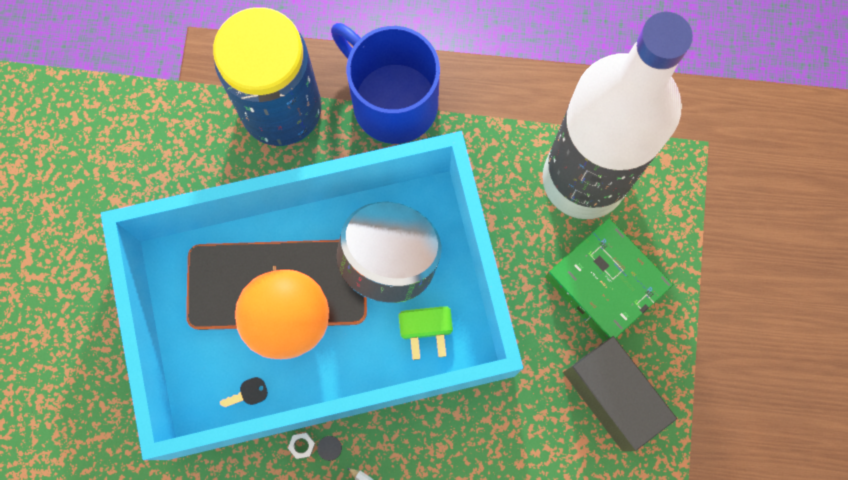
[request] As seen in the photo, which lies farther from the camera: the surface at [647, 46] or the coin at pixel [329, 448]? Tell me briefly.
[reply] The coin at pixel [329, 448] sits farther back.
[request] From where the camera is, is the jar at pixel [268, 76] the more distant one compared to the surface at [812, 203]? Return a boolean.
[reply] false
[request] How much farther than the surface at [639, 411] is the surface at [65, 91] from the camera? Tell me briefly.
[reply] 11.7 cm, approximately.
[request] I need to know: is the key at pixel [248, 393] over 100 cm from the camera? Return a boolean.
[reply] false
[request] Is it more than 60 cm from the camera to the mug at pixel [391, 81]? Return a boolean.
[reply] true
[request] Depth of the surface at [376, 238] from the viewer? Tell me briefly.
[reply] Estimated at 80.8 cm.
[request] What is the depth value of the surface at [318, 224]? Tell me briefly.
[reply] About 86.3 cm.
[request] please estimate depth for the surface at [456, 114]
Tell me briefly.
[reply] About 89.0 cm from the camera.
